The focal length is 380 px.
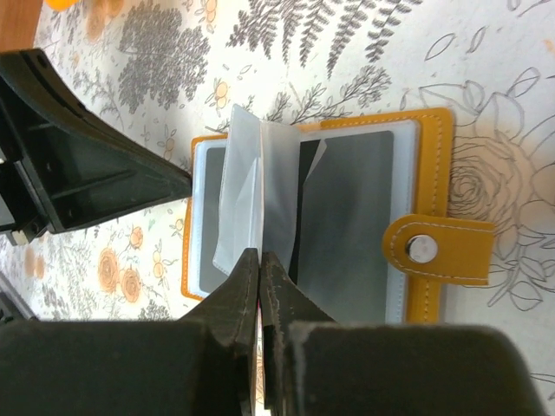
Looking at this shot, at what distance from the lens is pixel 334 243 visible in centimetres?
16.5

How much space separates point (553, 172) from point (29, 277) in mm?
534

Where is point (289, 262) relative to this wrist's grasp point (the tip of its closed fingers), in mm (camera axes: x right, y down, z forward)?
(12, 6, 29)

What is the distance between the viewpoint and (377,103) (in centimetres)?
16.6

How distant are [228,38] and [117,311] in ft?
0.762

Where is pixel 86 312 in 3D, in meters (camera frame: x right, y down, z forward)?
(-0.182, 0.099, 0.346)

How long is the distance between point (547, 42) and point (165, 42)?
0.776ft

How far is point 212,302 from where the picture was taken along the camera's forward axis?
90 mm

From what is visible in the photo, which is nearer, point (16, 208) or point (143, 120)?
point (16, 208)

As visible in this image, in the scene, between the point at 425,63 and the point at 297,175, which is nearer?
the point at 425,63

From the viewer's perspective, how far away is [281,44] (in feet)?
0.664

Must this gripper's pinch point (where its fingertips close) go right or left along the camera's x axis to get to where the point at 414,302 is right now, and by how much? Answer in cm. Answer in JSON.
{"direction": "right", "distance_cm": 5.8}

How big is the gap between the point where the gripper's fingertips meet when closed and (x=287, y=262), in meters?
0.031

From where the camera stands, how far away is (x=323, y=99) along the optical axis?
0.184 m

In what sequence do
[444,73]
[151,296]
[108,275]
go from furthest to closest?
[108,275] → [151,296] → [444,73]

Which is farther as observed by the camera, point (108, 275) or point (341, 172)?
point (108, 275)

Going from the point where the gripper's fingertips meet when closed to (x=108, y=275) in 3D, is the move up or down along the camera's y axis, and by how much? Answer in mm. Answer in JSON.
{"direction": "down", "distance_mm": 39}

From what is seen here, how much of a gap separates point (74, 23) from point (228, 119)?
28.2 cm

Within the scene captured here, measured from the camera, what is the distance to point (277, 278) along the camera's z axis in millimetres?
108

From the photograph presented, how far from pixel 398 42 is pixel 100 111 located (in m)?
0.282

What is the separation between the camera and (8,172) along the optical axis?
0.196 metres

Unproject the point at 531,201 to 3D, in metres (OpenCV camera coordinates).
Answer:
(0.086, -0.002, 0.129)

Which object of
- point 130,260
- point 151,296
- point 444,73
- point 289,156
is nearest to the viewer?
point 444,73

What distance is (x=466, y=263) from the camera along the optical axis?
4.94 inches

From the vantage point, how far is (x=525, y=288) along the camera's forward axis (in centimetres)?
12.9

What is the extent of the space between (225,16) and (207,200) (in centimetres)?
11.5

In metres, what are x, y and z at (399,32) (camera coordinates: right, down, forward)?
(0.051, -0.074, 0.161)
